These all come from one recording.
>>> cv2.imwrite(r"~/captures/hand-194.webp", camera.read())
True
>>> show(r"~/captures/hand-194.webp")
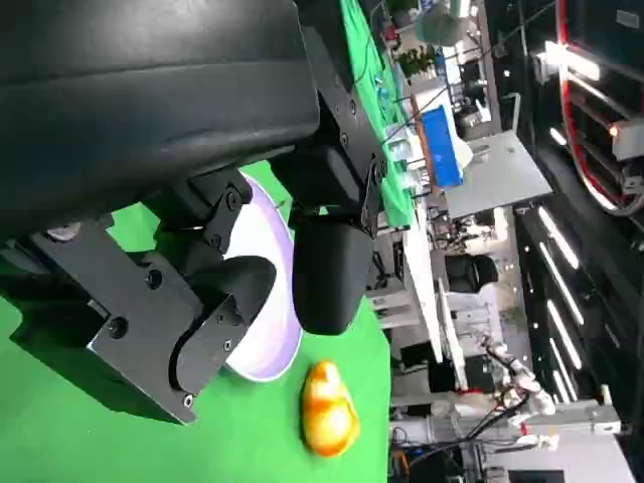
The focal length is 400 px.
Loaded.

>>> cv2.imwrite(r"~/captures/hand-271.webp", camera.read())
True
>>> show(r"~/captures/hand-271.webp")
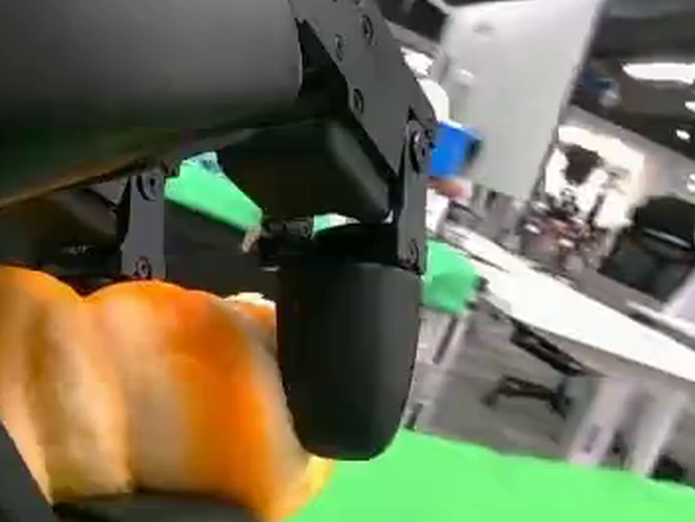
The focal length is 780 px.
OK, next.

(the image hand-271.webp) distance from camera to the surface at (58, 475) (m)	0.1
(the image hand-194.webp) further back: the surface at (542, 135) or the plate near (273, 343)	surface at (542, 135)
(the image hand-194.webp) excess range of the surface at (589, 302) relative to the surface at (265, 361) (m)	5.0
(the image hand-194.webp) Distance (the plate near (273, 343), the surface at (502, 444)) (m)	2.9
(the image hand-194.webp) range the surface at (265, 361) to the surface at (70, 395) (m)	0.2
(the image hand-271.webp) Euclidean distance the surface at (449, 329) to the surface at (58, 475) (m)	1.0
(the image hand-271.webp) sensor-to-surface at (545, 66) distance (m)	1.4
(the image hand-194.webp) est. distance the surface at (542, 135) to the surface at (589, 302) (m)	2.5
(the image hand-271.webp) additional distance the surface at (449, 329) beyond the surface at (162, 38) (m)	1.0
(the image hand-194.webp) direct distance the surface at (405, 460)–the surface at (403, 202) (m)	2.2
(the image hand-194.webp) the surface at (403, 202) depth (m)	1.2
